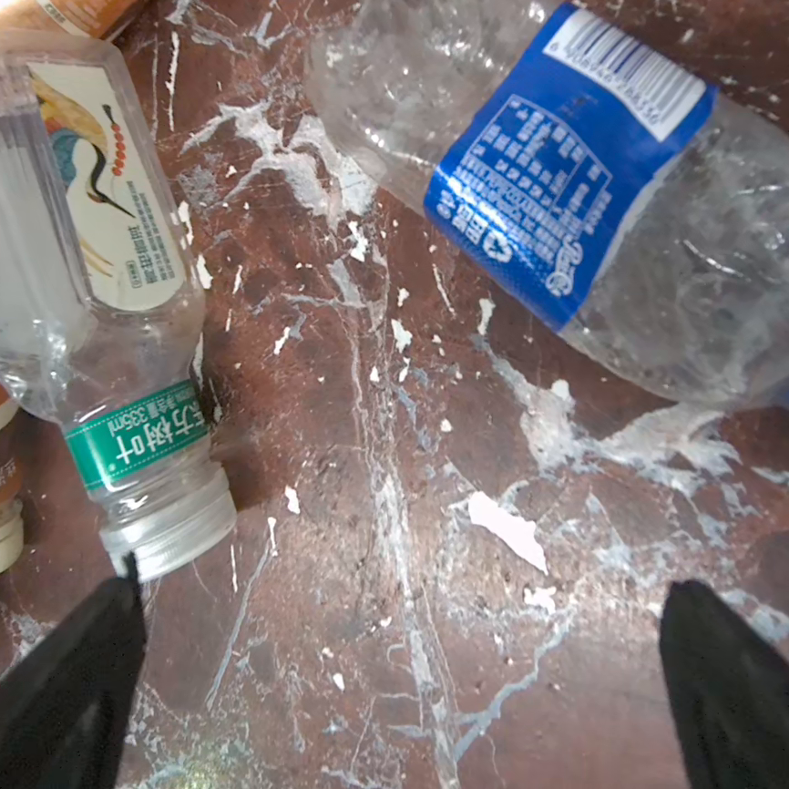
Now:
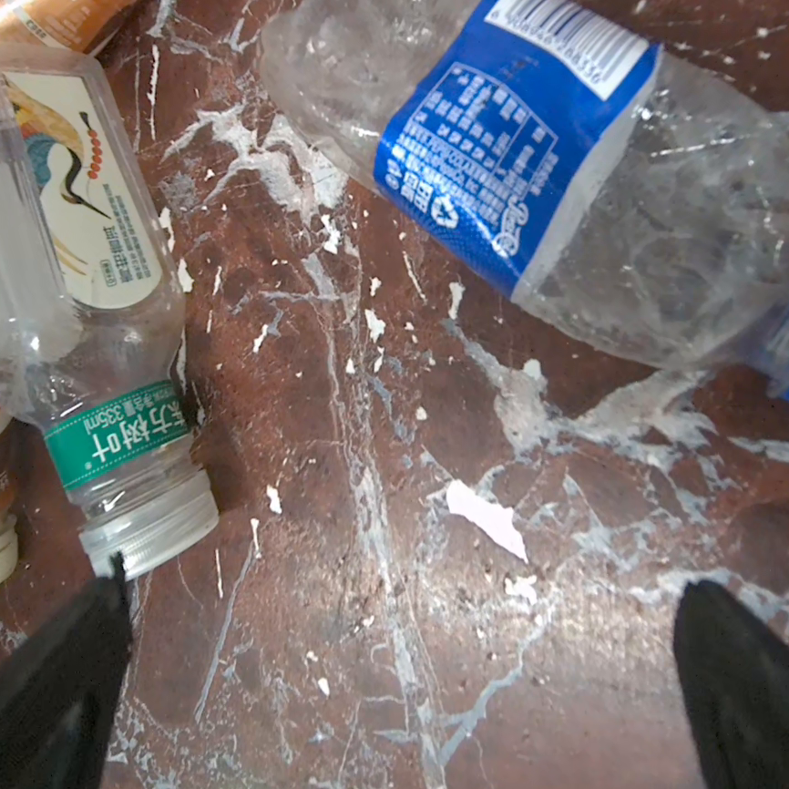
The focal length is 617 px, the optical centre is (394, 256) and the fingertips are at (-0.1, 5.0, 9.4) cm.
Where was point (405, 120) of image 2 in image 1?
[463, 153]
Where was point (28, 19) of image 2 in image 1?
[47, 2]
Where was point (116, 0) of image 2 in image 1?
out of view
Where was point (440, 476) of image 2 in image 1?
[463, 487]
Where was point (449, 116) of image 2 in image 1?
[508, 151]
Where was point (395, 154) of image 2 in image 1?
[451, 186]
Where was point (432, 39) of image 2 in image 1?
[486, 65]
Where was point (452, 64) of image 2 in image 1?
[510, 96]
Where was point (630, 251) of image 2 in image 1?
[677, 292]
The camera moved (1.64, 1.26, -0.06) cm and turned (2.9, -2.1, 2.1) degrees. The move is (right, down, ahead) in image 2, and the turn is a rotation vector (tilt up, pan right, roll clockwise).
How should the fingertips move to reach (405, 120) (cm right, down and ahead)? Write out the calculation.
Same point in image 1: (463, 153)
Lens distortion: small
Corrected for the turn = (463, 153) rotated by (-2.9, 2.1, -2.1) degrees = (482, 182)
Parallax in x = 482 - 405 = 77 px
Pixels from centre = 482 - 394 = 88 px
Depth = (focal length * move right - pixels from centre * move ahead) / parallax = (617 * 1.64 - 88 * (-0.06)) / 77 = (1011.88 - (-5.28)) / 77 = 1017.16 / 77 = 13.2 cm
Right of the camera: about 0.2 cm
Down from the camera: about -2.7 cm
From the fingertips = (right, down, depth) - fingertips = (0.2, -2.7, 13.2) - (-0.1, 5.0, 9.4) = (0.3, -7.7, 3.8) cm
Between the fingers? no
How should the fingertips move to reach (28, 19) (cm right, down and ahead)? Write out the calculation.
Same point in image 1: (47, 2)
Lens distortion: small
Corrected for the turn = (47, 2) rotated by (-2.9, 2.1, -2.1) degrees = (74, 54)
Parallax in x = 74 - 28 = 46 px
Pixels from centre = 74 - 394 = -320 px
Depth = (focal length * move right - pixels from centre * move ahead) / parallax = (617 * 1.64 - (-320) * (-0.06)) / 46 = (1011.88 - 19.2) / 46 = 992.68 / 46 = 21.6 cm
Right of the camera: about -12.8 cm
Down from the camera: about -7.8 cm
From the fingertips = (right, down, depth) - fingertips = (-12.8, -7.8, 21.6) - (-0.1, 5.0, 9.4) = (-12.7, -12.8, 12.2) cm
Between the fingers? no
